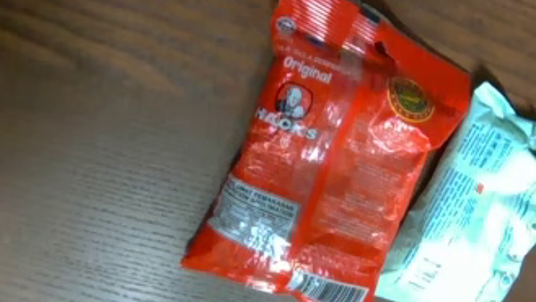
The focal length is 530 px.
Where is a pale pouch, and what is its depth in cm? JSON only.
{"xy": [509, 182], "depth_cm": 28.4}
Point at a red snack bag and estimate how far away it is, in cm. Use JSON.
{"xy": [364, 100], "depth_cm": 26.0}
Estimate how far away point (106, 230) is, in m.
0.30
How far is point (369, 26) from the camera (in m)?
0.27
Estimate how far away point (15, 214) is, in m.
0.29
